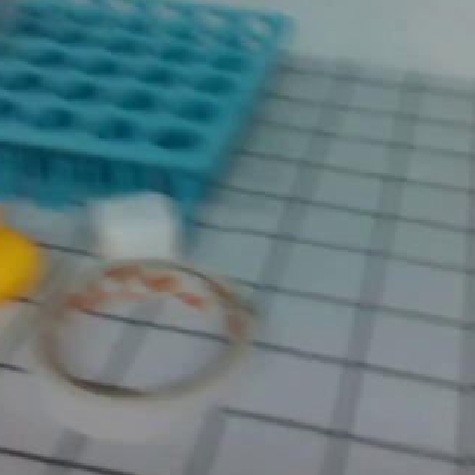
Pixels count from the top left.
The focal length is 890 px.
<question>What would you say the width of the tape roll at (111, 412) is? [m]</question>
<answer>Around 0.080 m across.</answer>
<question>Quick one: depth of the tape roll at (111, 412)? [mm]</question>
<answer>Looks like 321 mm.</answer>
